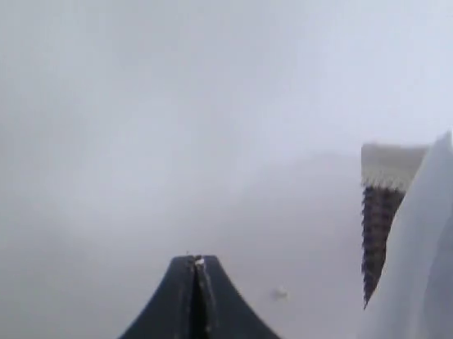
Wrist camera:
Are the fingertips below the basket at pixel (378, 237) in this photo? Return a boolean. True
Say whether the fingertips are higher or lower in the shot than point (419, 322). Higher
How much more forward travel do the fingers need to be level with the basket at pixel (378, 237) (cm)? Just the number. 32.1
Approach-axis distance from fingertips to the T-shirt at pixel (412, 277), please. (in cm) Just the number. 19.8
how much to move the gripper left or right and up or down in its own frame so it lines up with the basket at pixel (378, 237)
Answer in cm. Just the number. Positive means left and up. (-22.0, -16.0)
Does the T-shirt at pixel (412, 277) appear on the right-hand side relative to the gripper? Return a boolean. True
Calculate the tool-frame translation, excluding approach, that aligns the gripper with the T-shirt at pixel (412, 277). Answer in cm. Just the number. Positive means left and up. (-19.0, -13.2)
